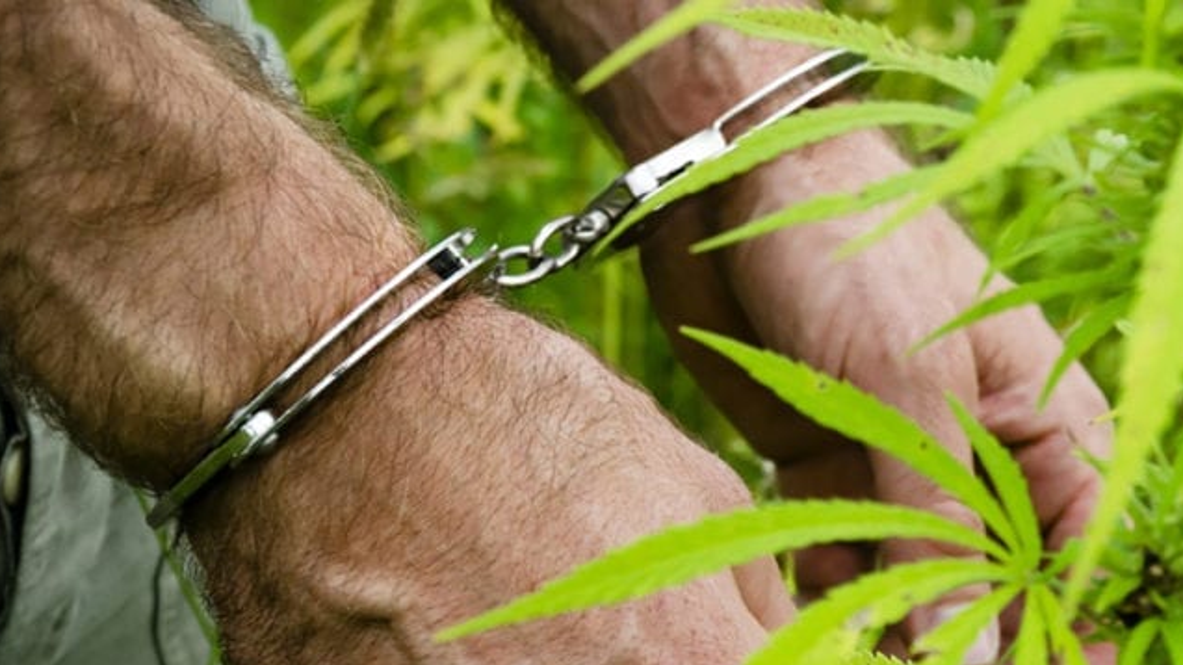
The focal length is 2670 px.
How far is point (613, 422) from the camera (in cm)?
60.5
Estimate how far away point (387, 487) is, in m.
0.59
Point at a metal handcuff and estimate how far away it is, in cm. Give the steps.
Position in the image: (506, 260)
Opposite edges: (145, 517), (858, 56)
Size in the image = √((858 - 145)² + (517 - 56)²) = 849 px
Real size ≈ 21.0 cm
Distance = focal length × real size / size in the image = 2670 × 21.0 / 849 = 66.0 cm
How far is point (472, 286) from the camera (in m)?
0.62
